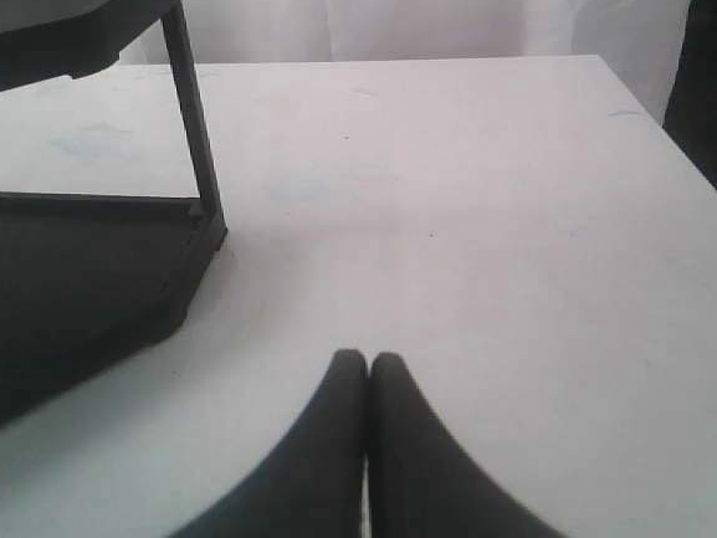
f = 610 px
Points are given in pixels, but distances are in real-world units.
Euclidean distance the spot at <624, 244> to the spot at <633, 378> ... 0.12 metres
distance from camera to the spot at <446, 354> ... 0.34 metres
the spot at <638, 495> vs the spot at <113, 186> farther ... The spot at <113, 186>
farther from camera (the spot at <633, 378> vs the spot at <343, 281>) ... The spot at <343, 281>
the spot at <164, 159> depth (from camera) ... 0.54 metres
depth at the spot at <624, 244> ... 0.41 metres
